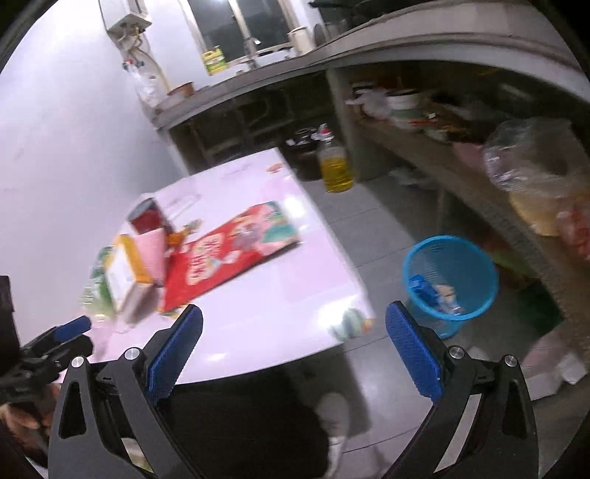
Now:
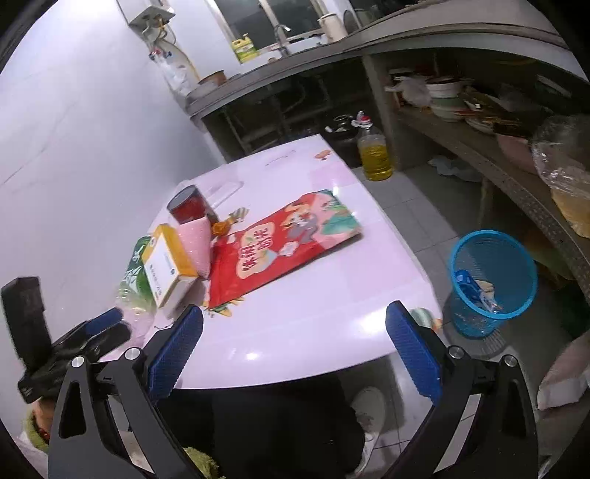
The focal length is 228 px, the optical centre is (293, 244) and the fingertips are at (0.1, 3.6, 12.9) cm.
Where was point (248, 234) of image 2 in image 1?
[200, 244]
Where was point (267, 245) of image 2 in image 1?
[215, 254]
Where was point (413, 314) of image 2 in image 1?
[344, 315]
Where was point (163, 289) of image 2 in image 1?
[121, 296]
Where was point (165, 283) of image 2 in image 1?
[124, 290]
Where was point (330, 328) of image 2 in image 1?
[266, 328]
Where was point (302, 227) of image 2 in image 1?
[246, 236]
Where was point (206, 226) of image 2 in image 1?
[162, 236]
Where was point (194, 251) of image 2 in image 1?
[150, 259]
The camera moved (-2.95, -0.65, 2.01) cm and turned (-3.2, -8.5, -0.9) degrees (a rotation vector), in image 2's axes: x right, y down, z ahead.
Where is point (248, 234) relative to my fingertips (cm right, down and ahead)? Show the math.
In image 1: (200, 244)
Lens distortion: too large to triangulate
Estimated depth ≈ 34.4 cm
Right of the camera ≈ -7.0 cm
Down from the camera ≈ -1.6 cm
From the fingertips = (right, down, depth) − fingertips = (-7.0, -1.6, 34.4) − (0.1, 3.6, 12.9) = (-7.1, -5.2, 21.5) cm
Would closing now pinch that exact spot? no
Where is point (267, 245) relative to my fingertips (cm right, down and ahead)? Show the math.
In image 1: (215, 254)
Lens distortion: too large to triangulate
Estimated depth ≈ 30.3 cm
Right of the camera = (x − centre x) × depth / focal length = (267 − 293) × 30.3 / 228 = -3.5 cm
Down from the camera = (y − centre y) × depth / focal length = (245 − 244) × 30.3 / 228 = 0.1 cm
From the fingertips = (right, down, depth) − fingertips = (-3.5, 0.1, 30.3) − (0.1, 3.6, 12.9) = (-3.6, -3.5, 17.4) cm
Would closing now pinch that exact spot? no
